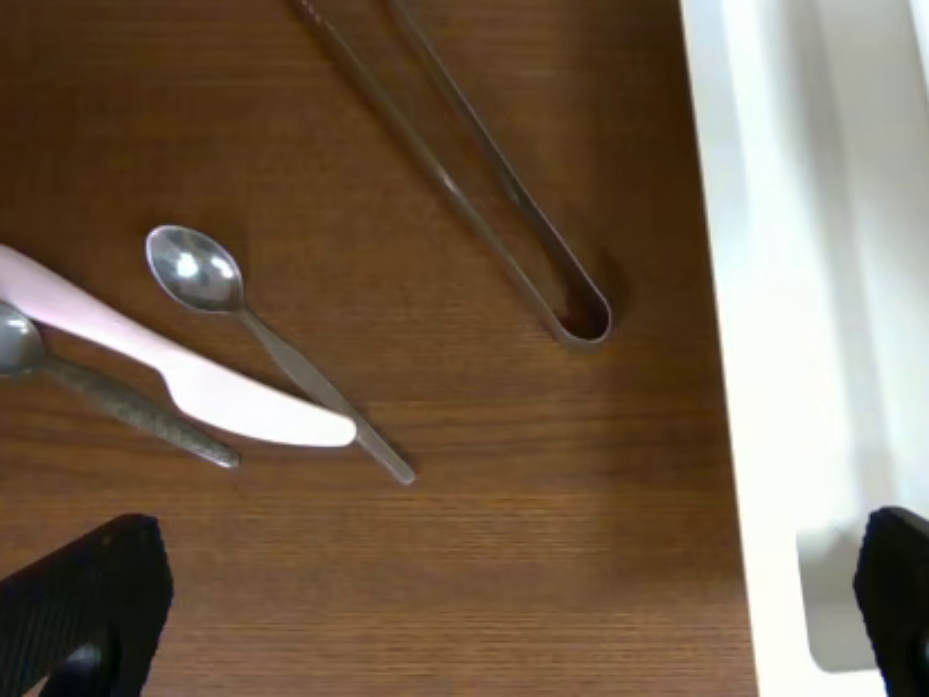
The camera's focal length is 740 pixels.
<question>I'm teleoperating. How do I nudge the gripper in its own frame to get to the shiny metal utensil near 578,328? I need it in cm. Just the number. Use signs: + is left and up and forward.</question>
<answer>[-2.5, -7.2, 19.2]</answer>
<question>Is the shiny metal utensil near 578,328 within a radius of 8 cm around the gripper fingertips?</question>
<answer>No</answer>
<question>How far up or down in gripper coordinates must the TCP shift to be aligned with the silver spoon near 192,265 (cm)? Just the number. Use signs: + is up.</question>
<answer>-4.2</answer>
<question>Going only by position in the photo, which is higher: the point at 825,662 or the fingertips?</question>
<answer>The fingertips</answer>
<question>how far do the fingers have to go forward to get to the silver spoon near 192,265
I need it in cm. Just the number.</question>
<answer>18.7</answer>
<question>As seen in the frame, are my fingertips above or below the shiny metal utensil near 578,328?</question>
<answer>Below</answer>
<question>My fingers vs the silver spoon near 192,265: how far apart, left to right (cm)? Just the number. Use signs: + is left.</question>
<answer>12.5</answer>
